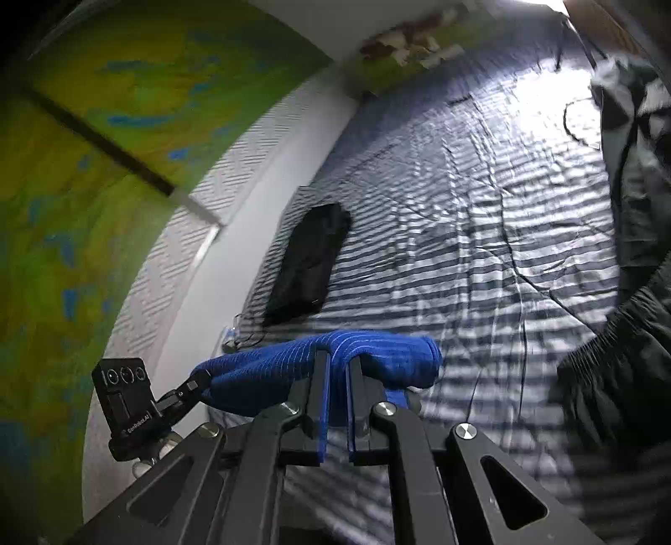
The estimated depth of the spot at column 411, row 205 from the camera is 44.5 centimetres.
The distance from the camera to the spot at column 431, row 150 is 48.5 centimetres.
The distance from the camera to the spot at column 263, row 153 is 88.1 centimetres.
